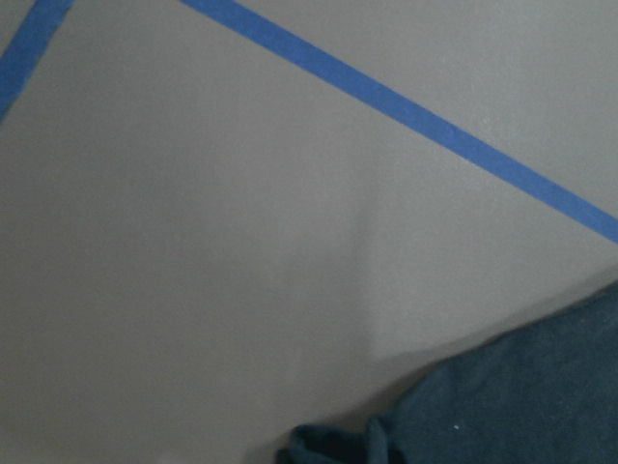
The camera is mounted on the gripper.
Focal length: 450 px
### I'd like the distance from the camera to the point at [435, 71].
18.0 centimeters

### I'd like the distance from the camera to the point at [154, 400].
14.6 centimeters

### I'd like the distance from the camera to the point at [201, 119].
15.6 centimeters

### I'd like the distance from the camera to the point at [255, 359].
15.4 centimeters

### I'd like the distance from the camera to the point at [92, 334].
14.3 centimeters

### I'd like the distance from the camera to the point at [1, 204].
13.9 centimeters

